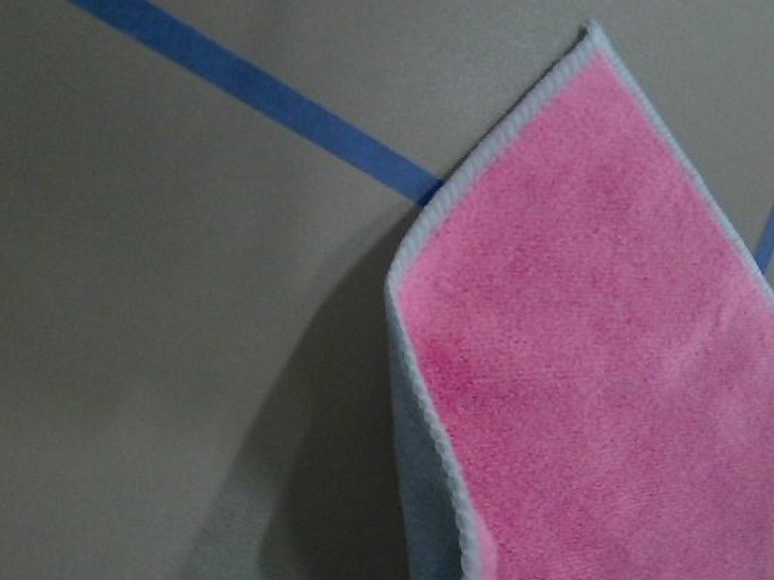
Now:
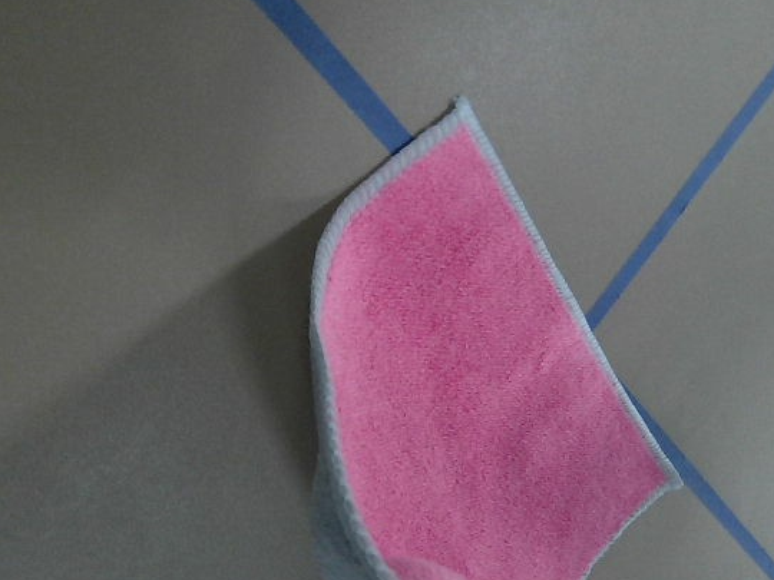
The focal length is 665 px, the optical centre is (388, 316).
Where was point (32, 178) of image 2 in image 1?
[109, 427]
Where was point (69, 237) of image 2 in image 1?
[162, 473]
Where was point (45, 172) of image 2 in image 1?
[120, 417]
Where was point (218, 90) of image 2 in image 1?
[273, 272]
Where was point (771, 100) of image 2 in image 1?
out of view
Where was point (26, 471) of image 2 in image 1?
out of view
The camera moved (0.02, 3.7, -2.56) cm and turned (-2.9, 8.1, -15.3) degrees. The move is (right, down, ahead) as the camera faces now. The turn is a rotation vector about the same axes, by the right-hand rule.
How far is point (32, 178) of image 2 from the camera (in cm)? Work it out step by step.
Match in image 1: (109, 427)
Lens distortion: small
Without the rotation = (109, 427) rotated by (2.9, -8.1, 15.3) degrees = (-24, 304)
Shift in y = 304 - 178 = 126 px
Pixels from centre = 304 - 316 = -12 px
Depth = (focal length × move down - pixels from centre × move ahead) / shift = (665 × 3.7 - (-12) × (-2.56)) / 126 = (2460.5 - 30.72) / 126 = 2429.78 / 126 = 19.3 cm
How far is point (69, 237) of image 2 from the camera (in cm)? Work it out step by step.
Match in image 1: (162, 473)
Lens distortion: small
Without the rotation = (162, 473) rotated by (2.9, -8.1, 15.3) degrees = (23, 366)
Shift in y = 366 - 237 = 129 px
Pixels from centre = 366 - 316 = 50 px
Depth = (focal length × move down - pixels from centre × move ahead) / shift = (665 × 3.7 - 50 × (-2.56)) / 129 = (2460.5 - (-128)) / 129 = 2588.5 / 129 = 20.1 cm
